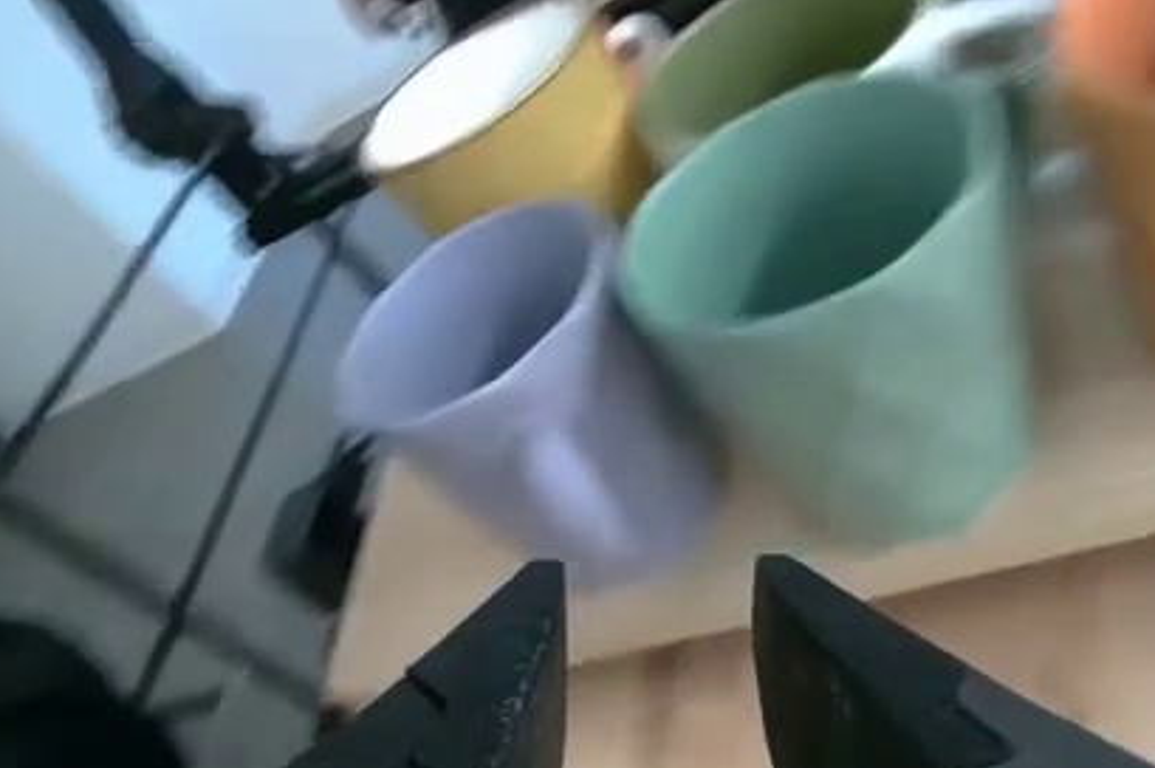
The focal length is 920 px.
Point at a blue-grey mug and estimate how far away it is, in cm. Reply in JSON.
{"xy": [515, 379], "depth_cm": 22.2}
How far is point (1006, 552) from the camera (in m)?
0.239
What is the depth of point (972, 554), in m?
0.242
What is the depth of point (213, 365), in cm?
305.4
